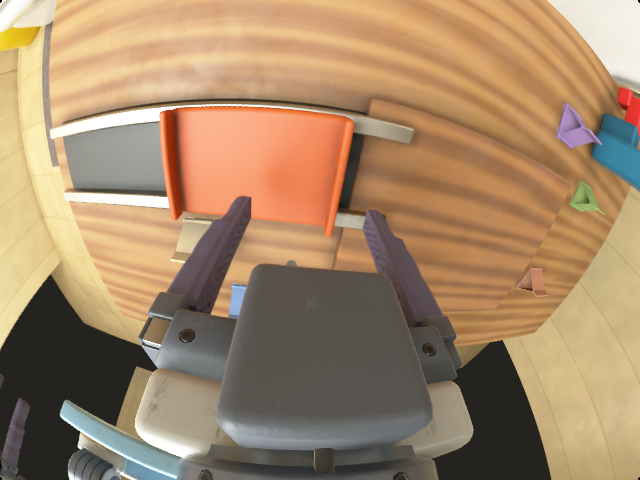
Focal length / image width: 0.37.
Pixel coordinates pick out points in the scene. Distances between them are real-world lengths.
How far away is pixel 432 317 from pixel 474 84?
0.735ft

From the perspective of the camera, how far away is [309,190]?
197 mm

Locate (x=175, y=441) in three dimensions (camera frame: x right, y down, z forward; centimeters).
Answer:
(-2.9, 4.0, 3.0)

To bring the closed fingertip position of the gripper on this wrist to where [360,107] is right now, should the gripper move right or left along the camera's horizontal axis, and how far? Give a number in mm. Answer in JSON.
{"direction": "right", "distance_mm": 43}

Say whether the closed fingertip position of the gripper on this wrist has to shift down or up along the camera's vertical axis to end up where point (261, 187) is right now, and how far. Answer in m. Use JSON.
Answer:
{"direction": "up", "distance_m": 0.025}

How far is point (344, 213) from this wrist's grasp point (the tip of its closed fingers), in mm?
62

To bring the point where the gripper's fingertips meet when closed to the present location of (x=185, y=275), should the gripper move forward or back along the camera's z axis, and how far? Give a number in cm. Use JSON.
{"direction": "back", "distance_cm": 8.3}

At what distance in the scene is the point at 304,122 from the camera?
0.164m

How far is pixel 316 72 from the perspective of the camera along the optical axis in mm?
168

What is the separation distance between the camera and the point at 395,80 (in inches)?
6.69

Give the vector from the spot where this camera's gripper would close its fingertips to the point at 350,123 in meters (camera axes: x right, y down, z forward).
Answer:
(0.029, -0.061, -0.017)

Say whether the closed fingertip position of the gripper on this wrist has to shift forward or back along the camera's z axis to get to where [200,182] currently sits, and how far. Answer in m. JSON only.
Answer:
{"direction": "forward", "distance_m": 0.021}

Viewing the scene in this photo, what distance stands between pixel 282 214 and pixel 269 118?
0.084 m

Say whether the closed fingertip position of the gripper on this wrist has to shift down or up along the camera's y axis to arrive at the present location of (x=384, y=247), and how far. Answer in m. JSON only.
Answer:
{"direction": "down", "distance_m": 0.023}

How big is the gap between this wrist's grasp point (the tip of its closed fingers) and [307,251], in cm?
11.5

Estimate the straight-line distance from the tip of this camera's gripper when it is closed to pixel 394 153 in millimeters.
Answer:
97

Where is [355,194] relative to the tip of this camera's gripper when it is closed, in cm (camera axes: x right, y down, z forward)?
(4.1, -2.3, 5.1)

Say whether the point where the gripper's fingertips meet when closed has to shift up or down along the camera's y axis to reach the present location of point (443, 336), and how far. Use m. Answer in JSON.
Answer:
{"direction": "down", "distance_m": 0.054}

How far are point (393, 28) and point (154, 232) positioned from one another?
344mm

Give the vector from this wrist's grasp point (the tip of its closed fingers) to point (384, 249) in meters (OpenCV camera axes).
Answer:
(0.043, 0.024, -0.041)
